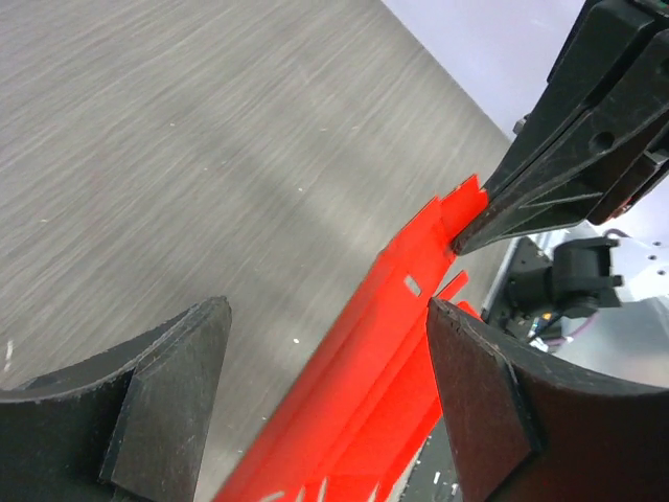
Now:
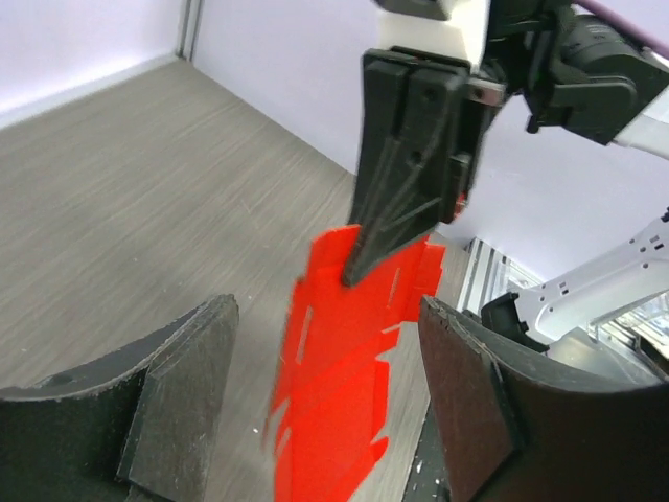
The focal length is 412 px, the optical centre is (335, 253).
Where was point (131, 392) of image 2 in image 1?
on the gripper
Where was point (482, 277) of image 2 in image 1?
hidden
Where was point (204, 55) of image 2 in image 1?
out of view
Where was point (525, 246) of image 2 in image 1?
hidden
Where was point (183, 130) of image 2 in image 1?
out of view
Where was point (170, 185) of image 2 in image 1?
[216, 31]
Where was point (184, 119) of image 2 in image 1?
out of view
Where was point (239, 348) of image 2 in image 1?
[285, 248]
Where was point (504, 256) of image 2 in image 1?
hidden
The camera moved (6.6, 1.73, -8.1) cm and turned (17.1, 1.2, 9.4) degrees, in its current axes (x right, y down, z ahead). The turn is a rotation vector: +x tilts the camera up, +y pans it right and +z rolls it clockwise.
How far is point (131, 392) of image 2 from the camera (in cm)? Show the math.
Match in image 1: it moves with the camera, so can't triangulate
Depth ~ 7.0 cm
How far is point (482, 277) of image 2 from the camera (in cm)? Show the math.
Match in image 1: hidden, so can't triangulate
Depth ~ 79.2 cm
